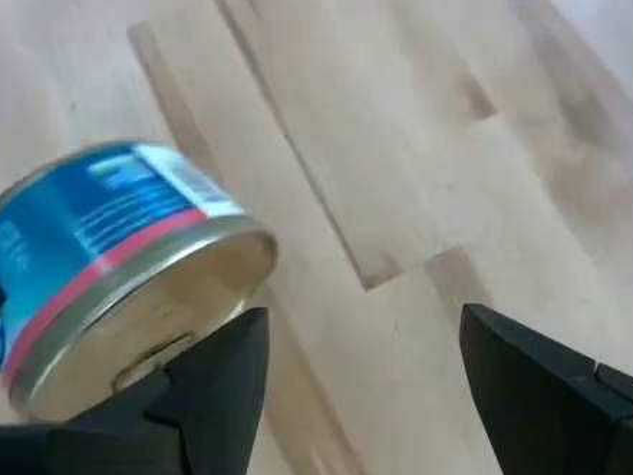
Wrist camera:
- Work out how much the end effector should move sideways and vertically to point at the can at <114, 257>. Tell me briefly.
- 2.4 inches left and 0.7 inches up, roughly.
